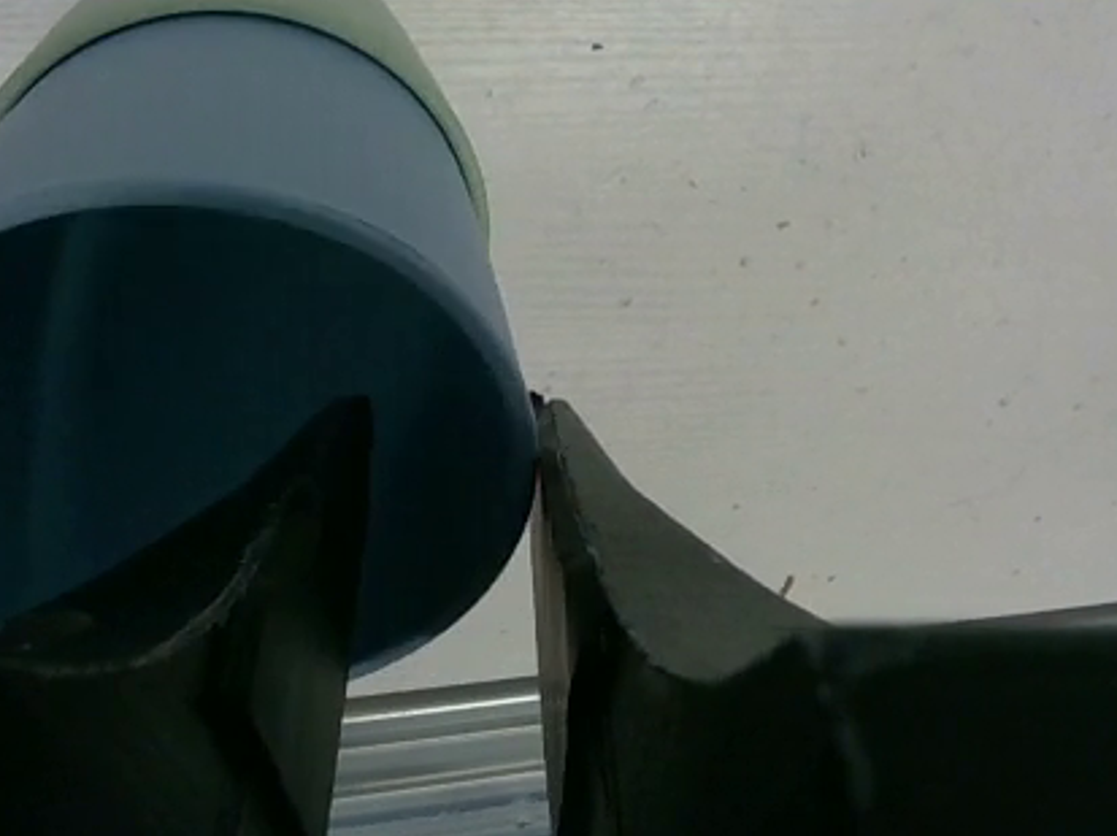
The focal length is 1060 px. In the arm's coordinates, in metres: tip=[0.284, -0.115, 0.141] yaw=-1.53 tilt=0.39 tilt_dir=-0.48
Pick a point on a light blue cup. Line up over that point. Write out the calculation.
Light blue cup: at (185, 339)
Where the gripper would land: (438, 461)
Offset right in the image ≈ -0.037 m
Offset up in the image ≈ -0.004 m
Image right, in the arm's axes = (cos(yaw), sin(yaw)) = (cos(-1.53), sin(-1.53)) = (0.041, -0.999)
Image up, in the arm's axes = (-sin(yaw), cos(yaw)) = (0.999, 0.041)
Move = offset right × image right + offset up × image up = -0.037 × (0.041, -0.999) + (-0.004) × (0.999, 0.041) = (-0.006, 0.037) m
Target = tip + move = (0.284, -0.115) + (-0.006, 0.037) = (0.278, -0.078) m
Distance to move = √((-0.006)² + 0.037²) = 0.037 m
Lined up to begin with (within 0.02 m)? 0.037 ≥ 0.02, so no
